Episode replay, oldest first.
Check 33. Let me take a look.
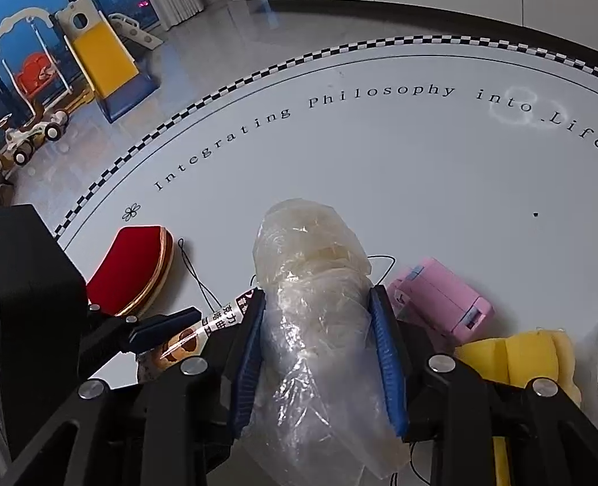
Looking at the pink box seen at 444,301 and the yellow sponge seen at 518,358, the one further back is the pink box.
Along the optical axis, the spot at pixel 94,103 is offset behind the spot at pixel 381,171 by 191 centimeters.
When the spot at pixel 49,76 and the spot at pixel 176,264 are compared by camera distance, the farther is the spot at pixel 49,76.
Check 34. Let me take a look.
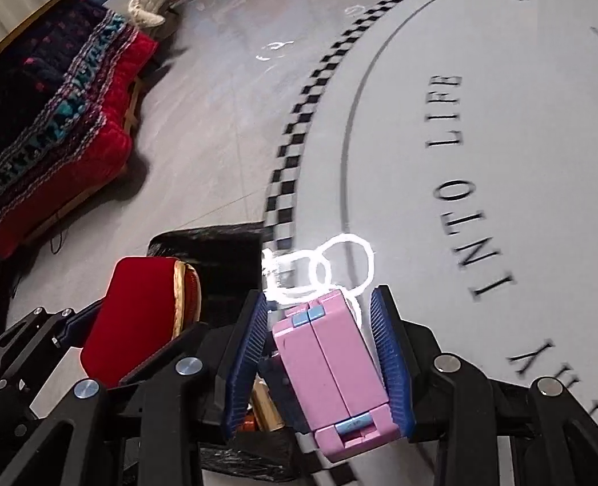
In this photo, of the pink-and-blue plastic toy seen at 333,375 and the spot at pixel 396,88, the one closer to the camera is the pink-and-blue plastic toy seen at 333,375.
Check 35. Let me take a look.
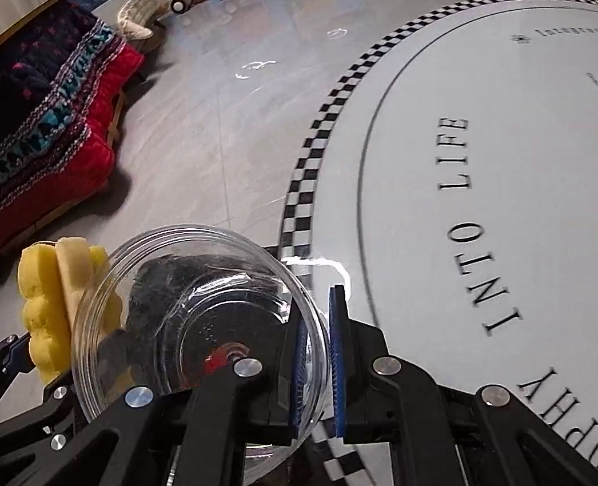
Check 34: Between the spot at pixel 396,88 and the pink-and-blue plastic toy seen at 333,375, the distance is 24 centimeters.
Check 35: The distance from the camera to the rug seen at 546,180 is 21 centimeters.
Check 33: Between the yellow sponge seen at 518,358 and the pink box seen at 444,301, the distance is 5 centimeters.
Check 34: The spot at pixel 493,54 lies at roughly 24 centimeters from the camera.
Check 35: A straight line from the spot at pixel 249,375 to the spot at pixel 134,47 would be 184 centimeters long.
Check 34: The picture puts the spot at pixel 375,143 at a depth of 24 centimeters.
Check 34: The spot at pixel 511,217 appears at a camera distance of 18 centimeters.
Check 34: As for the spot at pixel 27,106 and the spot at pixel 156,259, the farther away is the spot at pixel 27,106.
